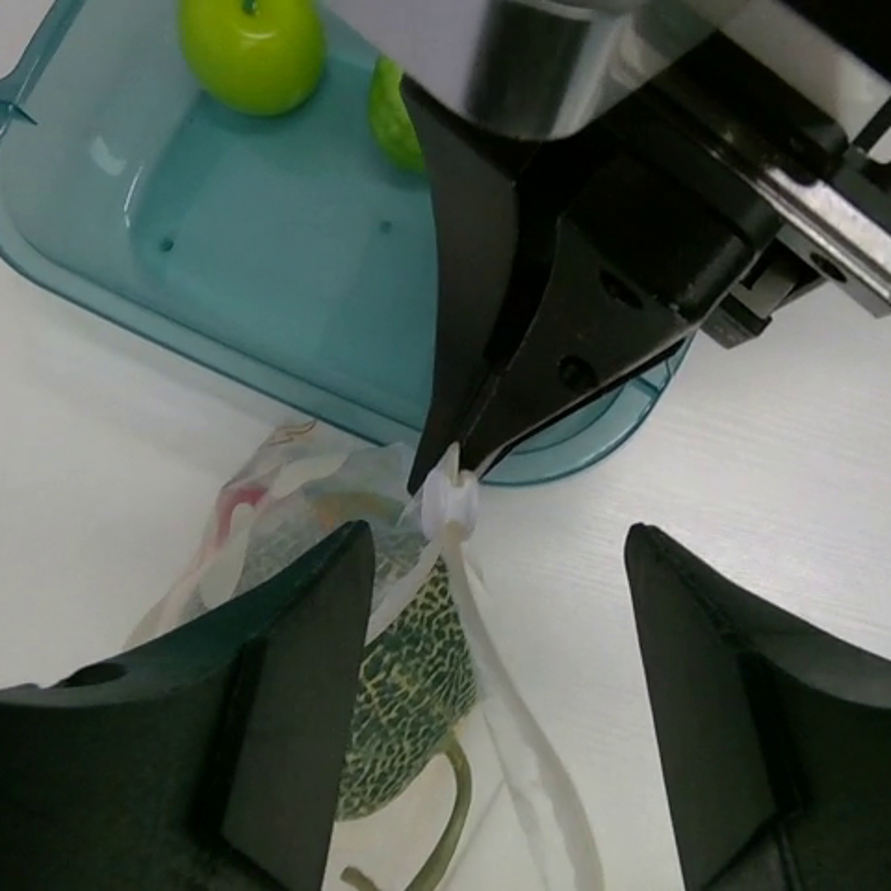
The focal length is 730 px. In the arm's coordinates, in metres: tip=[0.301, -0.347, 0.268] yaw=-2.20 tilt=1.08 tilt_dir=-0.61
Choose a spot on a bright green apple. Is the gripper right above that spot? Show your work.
Bright green apple: at (255, 54)
Where the gripper would land: (519, 586)
Offset right in the picture ≈ -0.147 m
Offset up in the picture ≈ 0.280 m
Picture right, in the arm's axes = (cos(yaw), sin(yaw)) = (cos(-2.20), sin(-2.20)) = (-0.589, -0.808)
Picture up, in the arm's axes = (-sin(yaw), cos(yaw)) = (0.808, -0.589)
Move = offset right × picture right + offset up × picture up = -0.147 × (-0.589, -0.808) + 0.280 × (0.808, -0.589) = (0.313, -0.046) m
New position = tip + move = (0.301, -0.347) + (0.313, -0.046) = (0.614, -0.393) m
Length of the move = √(0.313² + (-0.046)²) = 0.316 m
Lined up (within 0.02 m)? 0.316 ≥ 0.02, so no
